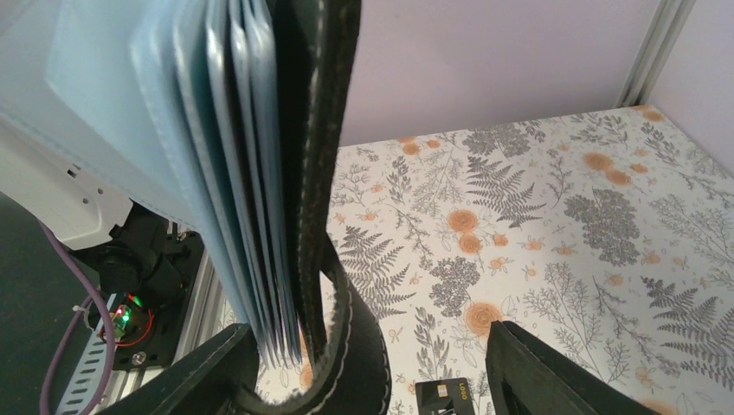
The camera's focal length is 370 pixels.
Estimate the camera's range to the surface at (x=57, y=208). Report lengths in mm. A rough figure will do. Write numbers in words.
three hundred twenty-seven millimetres

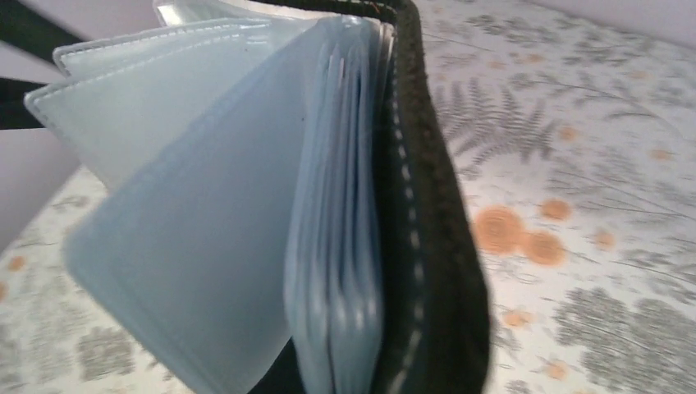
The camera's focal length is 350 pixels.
Estimate the camera's range to the surface at (x=666, y=129). Report lengths in mm. A rough figure will do. Write numbers in words.
three hundred twenty-five millimetres

